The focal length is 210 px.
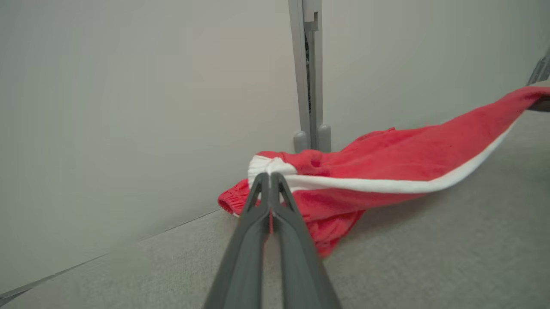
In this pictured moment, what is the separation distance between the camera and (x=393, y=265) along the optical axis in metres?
0.166

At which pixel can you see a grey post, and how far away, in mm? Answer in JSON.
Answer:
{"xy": [303, 85], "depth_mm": 495}

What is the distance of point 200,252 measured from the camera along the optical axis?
21.7cm

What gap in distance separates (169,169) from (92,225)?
9.55 inches

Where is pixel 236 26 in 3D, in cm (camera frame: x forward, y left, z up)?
(38.0, 6.8, 25.1)

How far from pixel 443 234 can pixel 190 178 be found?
0.497m

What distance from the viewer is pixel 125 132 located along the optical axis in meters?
0.414

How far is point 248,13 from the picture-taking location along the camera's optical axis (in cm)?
37.5

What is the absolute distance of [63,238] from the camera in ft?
1.618

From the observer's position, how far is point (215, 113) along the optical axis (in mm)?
456

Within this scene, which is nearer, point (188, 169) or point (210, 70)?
point (210, 70)

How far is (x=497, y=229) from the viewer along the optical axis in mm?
172

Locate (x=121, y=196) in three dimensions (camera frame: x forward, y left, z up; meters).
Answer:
(0.488, 0.357, -0.077)

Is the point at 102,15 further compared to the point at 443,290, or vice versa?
the point at 102,15

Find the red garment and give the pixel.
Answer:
(386,159)

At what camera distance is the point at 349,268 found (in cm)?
17.2

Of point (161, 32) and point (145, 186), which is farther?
point (145, 186)

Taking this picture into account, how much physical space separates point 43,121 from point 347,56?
24.24 inches

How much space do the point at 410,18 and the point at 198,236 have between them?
63.7 centimetres
